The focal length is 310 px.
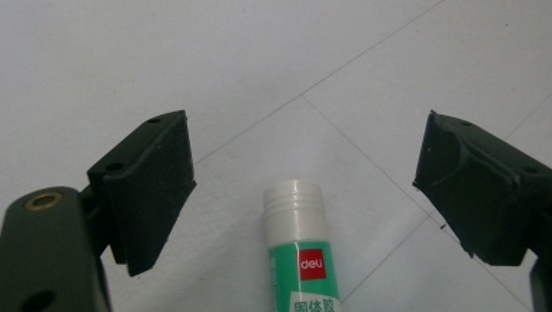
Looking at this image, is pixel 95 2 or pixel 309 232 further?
pixel 95 2

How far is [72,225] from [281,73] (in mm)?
142

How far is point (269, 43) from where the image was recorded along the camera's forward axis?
0.195 meters

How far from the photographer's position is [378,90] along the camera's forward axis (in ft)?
0.581

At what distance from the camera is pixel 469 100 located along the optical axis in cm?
17.3

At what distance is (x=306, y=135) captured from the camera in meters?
0.163

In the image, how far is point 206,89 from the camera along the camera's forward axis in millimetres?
178

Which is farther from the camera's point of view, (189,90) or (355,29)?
(355,29)

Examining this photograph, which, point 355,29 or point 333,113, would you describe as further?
point 355,29

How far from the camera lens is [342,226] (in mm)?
139

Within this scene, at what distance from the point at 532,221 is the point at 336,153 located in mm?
95

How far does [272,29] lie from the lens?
202 mm

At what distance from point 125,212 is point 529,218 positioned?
0.092 meters

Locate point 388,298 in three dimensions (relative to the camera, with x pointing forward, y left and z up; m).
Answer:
(0.125, -0.046, -0.059)

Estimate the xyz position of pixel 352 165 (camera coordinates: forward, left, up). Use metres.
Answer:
(0.154, -0.038, -0.005)

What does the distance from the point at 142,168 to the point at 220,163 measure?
7.9 centimetres

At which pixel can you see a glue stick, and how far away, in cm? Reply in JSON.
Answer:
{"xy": [301, 274], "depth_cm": 10.7}

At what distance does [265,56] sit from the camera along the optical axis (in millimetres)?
190
